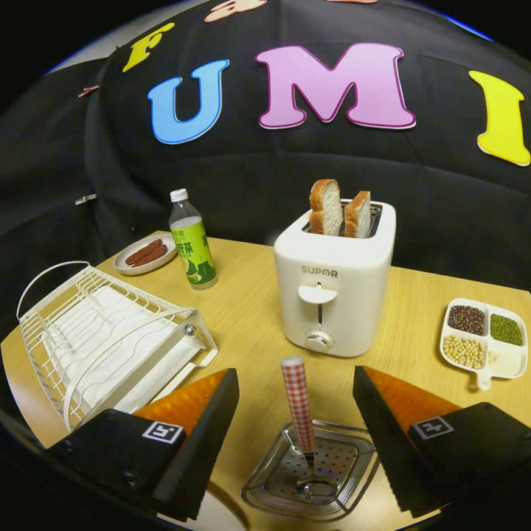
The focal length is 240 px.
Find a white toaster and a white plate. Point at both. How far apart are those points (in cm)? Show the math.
White toaster: pixel (332, 268), depth ≈ 21.1 cm
White plate: pixel (126, 270), depth ≈ 48.5 cm
Gap in the image plane ≈ 45.4 cm
Depth gap = 48.5 - 21.1 = 27.4 cm
Total distance = sqrt(gap in the image plane^2 + depth gap^2) = sqrt(45.4^2 + 27.4^2) = 53.0 cm
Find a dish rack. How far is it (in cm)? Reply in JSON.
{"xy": [116, 341], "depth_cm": 30.0}
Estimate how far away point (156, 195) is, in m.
0.708
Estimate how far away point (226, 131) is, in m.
0.485
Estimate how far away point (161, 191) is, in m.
0.677
